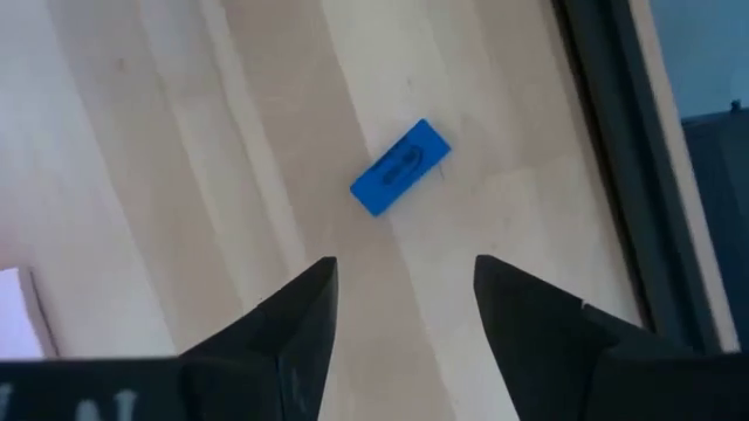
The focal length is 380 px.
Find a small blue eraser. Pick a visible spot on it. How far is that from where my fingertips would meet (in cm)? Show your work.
Where the fingertips would meet: pixel (409, 275), depth ~ 10.9 cm
Small blue eraser: pixel (419, 150), depth ~ 17.6 cm
Ahead = object depth - fingertip depth = 17.6 - 10.9 = 6.7 cm
Right of the fingertips ~ 1.1 cm
Down from the fingertips ~ -4.7 cm
Total distance = sqrt(ahead**2 + right**2 + down**2) = sqrt(6.7**2 + 1.1**2 + (-4.7)**2) = 8.3 cm
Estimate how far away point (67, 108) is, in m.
0.21
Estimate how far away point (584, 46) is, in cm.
15.6
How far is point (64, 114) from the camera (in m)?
0.21
